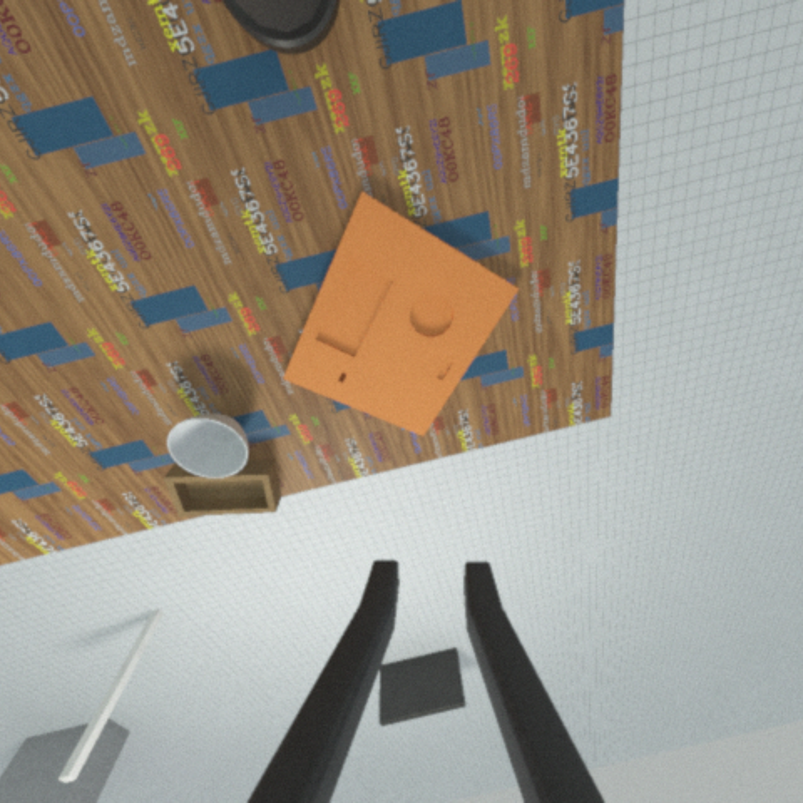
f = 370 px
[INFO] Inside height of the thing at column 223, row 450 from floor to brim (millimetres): 41
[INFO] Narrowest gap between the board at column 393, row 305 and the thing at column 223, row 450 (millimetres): 74
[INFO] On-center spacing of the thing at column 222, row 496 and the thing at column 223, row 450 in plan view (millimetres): 83
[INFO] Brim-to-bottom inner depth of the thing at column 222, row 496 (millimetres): 21
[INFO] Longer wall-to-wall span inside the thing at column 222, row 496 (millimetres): 103
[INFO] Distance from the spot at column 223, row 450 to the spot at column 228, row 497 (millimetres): 81
